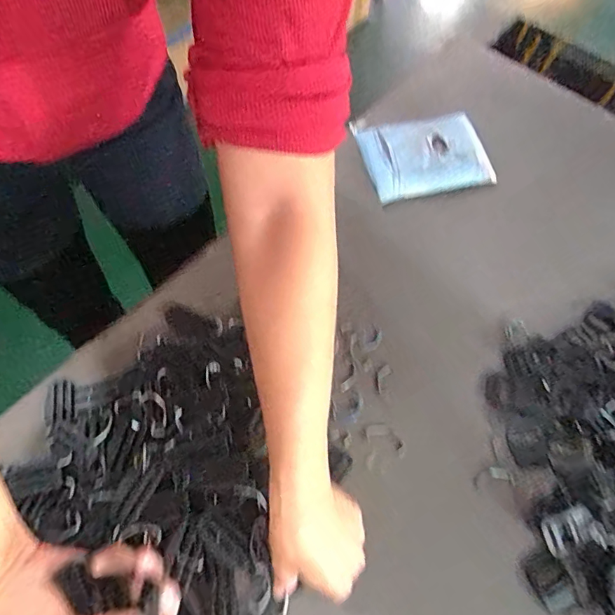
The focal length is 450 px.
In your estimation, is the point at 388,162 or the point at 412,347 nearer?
the point at 412,347

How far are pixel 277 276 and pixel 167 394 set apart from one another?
23.0cm

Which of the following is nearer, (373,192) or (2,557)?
(2,557)

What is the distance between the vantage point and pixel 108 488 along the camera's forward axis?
1.353 ft

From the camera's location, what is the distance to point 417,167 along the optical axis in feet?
1.89

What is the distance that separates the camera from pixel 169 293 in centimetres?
52.1

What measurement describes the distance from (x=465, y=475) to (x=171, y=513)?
281mm

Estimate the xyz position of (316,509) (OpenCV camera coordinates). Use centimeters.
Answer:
(0.6, 14.6, 32.7)

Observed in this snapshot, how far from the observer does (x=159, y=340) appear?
19.24 inches

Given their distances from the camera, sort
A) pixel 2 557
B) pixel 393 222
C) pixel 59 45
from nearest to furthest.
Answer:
pixel 2 557, pixel 59 45, pixel 393 222

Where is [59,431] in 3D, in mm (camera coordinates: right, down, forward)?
(-240, 120, 437)

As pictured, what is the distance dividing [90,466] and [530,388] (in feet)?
1.48

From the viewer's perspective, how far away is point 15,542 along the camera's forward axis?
0.31 meters

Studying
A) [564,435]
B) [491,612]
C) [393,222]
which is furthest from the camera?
[393,222]

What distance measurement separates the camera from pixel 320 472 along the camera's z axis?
33.2 centimetres

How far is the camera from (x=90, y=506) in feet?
1.33

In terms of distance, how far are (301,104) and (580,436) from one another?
43.1 cm

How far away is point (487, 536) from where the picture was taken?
0.42 metres

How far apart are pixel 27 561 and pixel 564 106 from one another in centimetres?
87.2

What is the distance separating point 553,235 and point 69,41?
25.95 inches

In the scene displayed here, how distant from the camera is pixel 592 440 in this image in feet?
1.49

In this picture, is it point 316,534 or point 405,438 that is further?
point 405,438

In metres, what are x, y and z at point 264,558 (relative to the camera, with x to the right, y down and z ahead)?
(-0.038, 0.222, 0.399)
